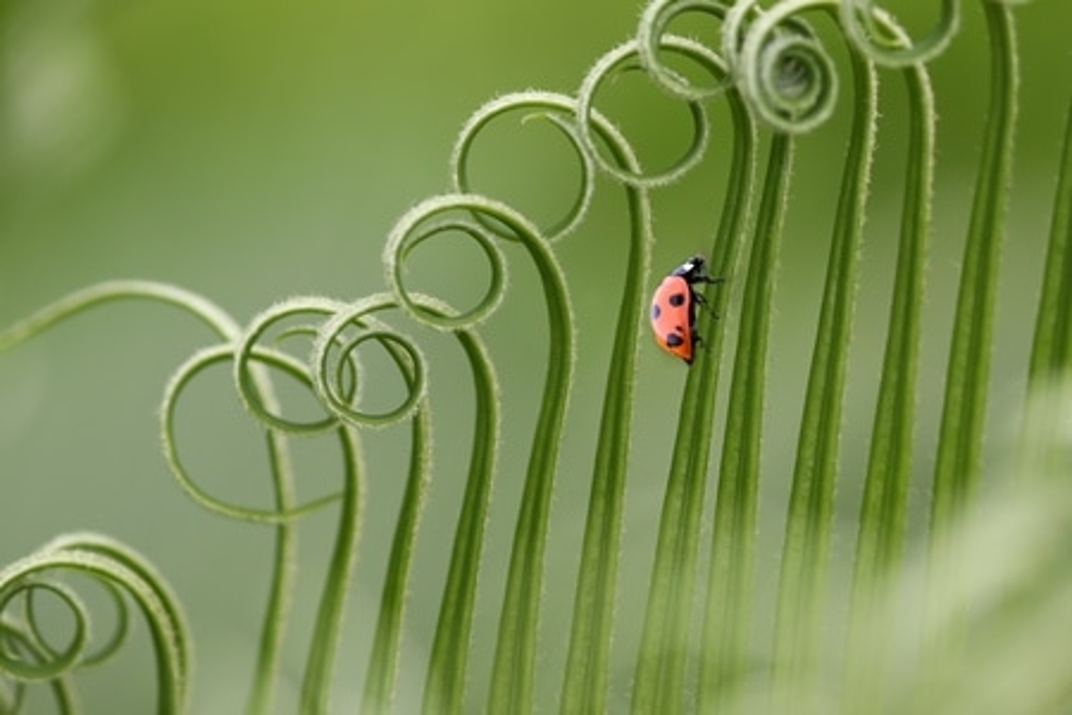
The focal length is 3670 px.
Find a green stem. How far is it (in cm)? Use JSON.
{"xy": [823, 411], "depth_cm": 23.3}
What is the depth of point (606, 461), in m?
0.238
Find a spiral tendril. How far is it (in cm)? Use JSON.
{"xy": [172, 442], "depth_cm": 25.7}
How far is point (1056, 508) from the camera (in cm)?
22.8
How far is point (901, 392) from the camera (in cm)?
23.2
